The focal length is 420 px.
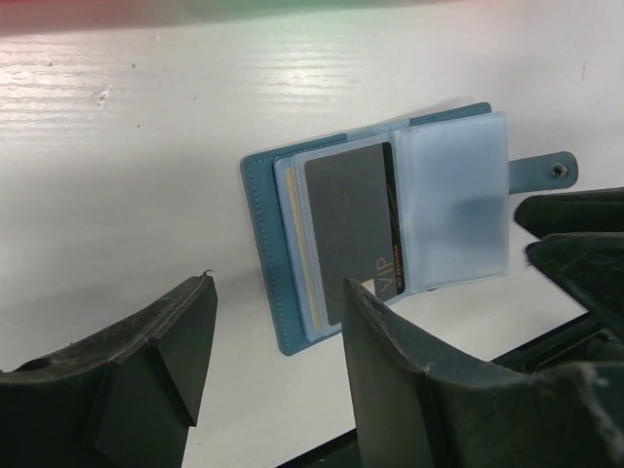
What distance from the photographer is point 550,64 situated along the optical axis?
1.008 ft

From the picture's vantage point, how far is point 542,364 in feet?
1.186

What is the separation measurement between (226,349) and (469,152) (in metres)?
0.167

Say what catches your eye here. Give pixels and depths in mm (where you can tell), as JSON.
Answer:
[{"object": "dark card", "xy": [353, 223], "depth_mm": 217}, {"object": "card holder", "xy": [264, 244], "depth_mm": 199}, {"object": "frosted clear sleeve", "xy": [455, 205]}]

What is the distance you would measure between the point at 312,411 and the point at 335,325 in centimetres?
5.7

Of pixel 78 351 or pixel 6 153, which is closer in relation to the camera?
pixel 78 351

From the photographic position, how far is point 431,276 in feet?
0.816

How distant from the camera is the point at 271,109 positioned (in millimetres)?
193

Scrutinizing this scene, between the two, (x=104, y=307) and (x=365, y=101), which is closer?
(x=104, y=307)

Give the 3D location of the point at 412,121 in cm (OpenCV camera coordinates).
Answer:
(5.6, -6.3, 24.1)

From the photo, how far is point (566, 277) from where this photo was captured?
155mm

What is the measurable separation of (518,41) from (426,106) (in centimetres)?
9.4

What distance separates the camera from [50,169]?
14.7cm

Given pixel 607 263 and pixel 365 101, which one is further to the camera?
pixel 365 101

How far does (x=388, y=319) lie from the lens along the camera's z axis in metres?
0.102

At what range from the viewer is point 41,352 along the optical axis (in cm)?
15.4

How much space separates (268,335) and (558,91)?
10.88 inches

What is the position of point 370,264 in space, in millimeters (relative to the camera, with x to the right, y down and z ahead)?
(31, 16, 228)
